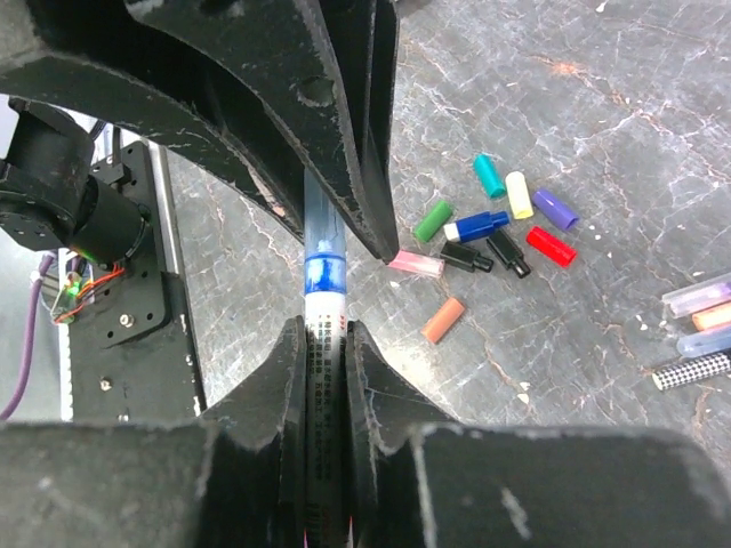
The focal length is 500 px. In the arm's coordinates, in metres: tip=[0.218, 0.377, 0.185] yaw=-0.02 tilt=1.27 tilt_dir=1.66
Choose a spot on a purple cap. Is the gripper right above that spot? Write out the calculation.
Purple cap: at (561, 216)
Spot straight below the gripper: (330, 331)
Offset right in the image ~ 0.094 m
Offset up in the image ~ 0.108 m
Image right, in the arm's axes = (cos(yaw), sin(yaw)) = (cos(-0.02), sin(-0.02)) = (1.000, -0.020)
Image up, in the arm's axes = (-sin(yaw), cos(yaw)) = (0.020, 1.000)
Move = offset right * image right + offset up * image up = 0.094 * (1.000, -0.020) + 0.108 * (0.020, 1.000) = (0.096, 0.106) m
Target = tip + move = (0.218, 0.377) + (0.096, 0.106) = (0.314, 0.483) m
Distance to move = sqrt(0.096**2 + 0.106**2) = 0.143 m
Lined up (within 0.02 m)? 0.143 >= 0.02, so no
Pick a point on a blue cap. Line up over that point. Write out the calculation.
Blue cap: at (490, 179)
Spot straight below the gripper: (330, 331)
Offset right in the image ~ 0.055 m
Offset up in the image ~ 0.143 m
Image right, in the arm's axes = (cos(yaw), sin(yaw)) = (cos(-0.02), sin(-0.02)) = (1.000, -0.020)
Image up, in the arm's axes = (-sin(yaw), cos(yaw)) = (0.020, 1.000)
Move = offset right * image right + offset up * image up = 0.055 * (1.000, -0.020) + 0.143 * (0.020, 1.000) = (0.058, 0.142) m
Target = tip + move = (0.218, 0.377) + (0.058, 0.142) = (0.276, 0.519) m
Distance to move = sqrt(0.058**2 + 0.142**2) = 0.153 m
Lined up already (within 0.02 m)? 0.153 >= 0.02, so no
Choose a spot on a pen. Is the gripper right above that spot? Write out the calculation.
Pen: at (696, 370)
Spot straight below the gripper: (330, 331)
Offset right in the image ~ 0.146 m
Offset up in the image ~ 0.008 m (measured in the arm's xy plane; from this camera angle, the point appears below the landing spot)
Image right, in the arm's axes = (cos(yaw), sin(yaw)) = (cos(-0.02), sin(-0.02)) = (1.000, -0.020)
Image up, in the arm's axes = (-sin(yaw), cos(yaw)) = (0.020, 1.000)
Move = offset right * image right + offset up * image up = 0.146 * (1.000, -0.020) + 0.008 * (0.020, 1.000) = (0.146, 0.005) m
Target = tip + move = (0.218, 0.377) + (0.146, 0.005) = (0.364, 0.382) m
Distance to move = sqrt(0.146**2 + 0.005**2) = 0.146 m
Lined up (within 0.02 m)? 0.146 >= 0.02, so no
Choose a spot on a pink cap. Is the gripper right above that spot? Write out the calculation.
Pink cap: at (414, 263)
Spot straight below the gripper: (330, 331)
Offset right in the image ~ -0.001 m
Offset up in the image ~ 0.089 m
Image right, in the arm's axes = (cos(yaw), sin(yaw)) = (cos(-0.02), sin(-0.02)) = (1.000, -0.020)
Image up, in the arm's axes = (-sin(yaw), cos(yaw)) = (0.020, 1.000)
Move = offset right * image right + offset up * image up = -0.001 * (1.000, -0.020) + 0.089 * (0.020, 1.000) = (0.001, 0.089) m
Target = tip + move = (0.218, 0.377) + (0.001, 0.089) = (0.219, 0.466) m
Distance to move = sqrt(0.001**2 + 0.089**2) = 0.089 m
Lined up (within 0.02 m)? 0.089 >= 0.02, so no
